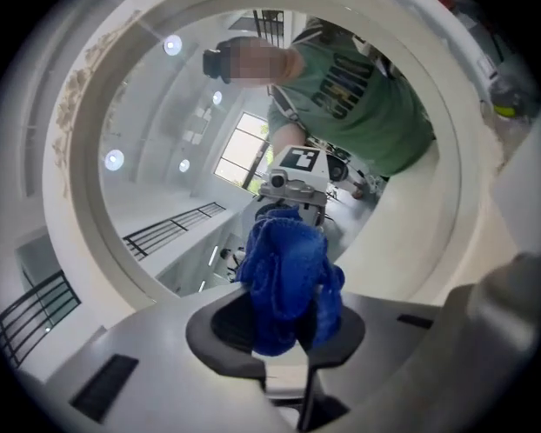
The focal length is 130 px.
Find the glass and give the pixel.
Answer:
(166, 175)

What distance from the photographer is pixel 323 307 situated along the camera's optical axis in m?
0.068

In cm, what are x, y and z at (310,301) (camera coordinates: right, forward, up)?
(2.6, 7.6, -5.6)

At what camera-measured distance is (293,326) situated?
7.9 cm

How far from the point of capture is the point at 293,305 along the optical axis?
78mm

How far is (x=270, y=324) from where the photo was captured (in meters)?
0.080

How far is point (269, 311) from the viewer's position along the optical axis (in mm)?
82

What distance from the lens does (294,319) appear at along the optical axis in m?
0.077

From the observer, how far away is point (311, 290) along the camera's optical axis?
0.075m

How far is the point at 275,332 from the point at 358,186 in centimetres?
235.1

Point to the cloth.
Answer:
[283, 276]

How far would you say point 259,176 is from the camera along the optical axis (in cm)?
454.4

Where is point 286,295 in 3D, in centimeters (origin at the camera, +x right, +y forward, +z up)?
(1.1, 8.0, -5.3)
